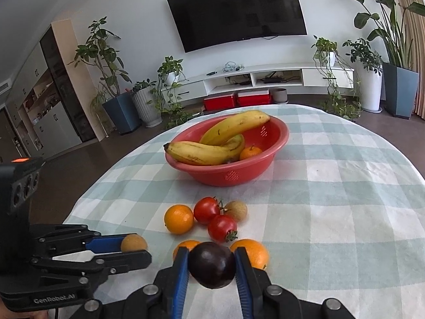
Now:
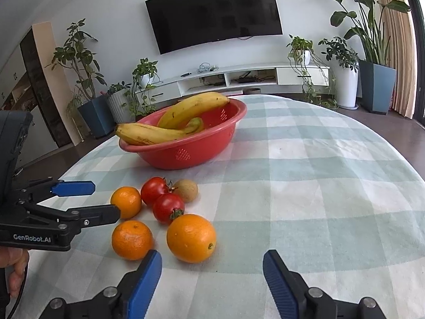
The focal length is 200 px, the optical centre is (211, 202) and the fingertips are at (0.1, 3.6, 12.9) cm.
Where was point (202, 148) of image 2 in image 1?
[250, 170]
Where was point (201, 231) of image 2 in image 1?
[257, 254]
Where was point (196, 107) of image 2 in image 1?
[241, 126]
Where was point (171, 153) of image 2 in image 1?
[221, 174]
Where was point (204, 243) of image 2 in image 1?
[260, 265]
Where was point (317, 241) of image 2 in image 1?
[347, 263]
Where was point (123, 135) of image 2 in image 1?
[174, 153]
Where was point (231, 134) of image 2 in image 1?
[274, 155]
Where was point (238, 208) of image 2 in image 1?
[283, 230]
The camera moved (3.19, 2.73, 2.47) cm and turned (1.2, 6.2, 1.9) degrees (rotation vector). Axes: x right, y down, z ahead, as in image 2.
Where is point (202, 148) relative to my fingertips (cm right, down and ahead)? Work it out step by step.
In image 1: (250, 170)
Lens distortion: small
Without the rotation = (250, 170) rotated by (-1.2, -6.2, -1.9) degrees = (227, 174)
Disparity in y = 174 − 148 = 26 px
Pixels from centre = 174 − 202 = -28 px
Depth = (focal length × move down − pixels from centre × move ahead) ÷ disparity = (200 × 2.73 − (-28) × 2.47) ÷ 26 = (546 − (-69.16)) ÷ 26 = 615.16 ÷ 26 = 23.7 cm
Right of the camera ≈ -1.0 cm
Down from the camera ≈ -6.6 cm
From the fingertips = (right, down, depth) − fingertips = (-1.0, -6.6, 23.7) − (0.1, 3.6, 12.9) = (-1.1, -10.2, 10.8) cm
Is that point where the fingertips would close? no
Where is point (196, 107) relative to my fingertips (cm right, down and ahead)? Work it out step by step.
In image 1: (241, 126)
Lens distortion: too large to triangulate
Depth ≈ 26.4 cm
Right of the camera ≈ -2.1 cm
Down from the camera ≈ -13.7 cm
From the fingertips = (right, down, depth) − fingertips = (-2.1, -13.7, 26.4) − (0.1, 3.6, 12.9) = (-2.2, -17.3, 13.5) cm
Is that point where the fingertips would close? no
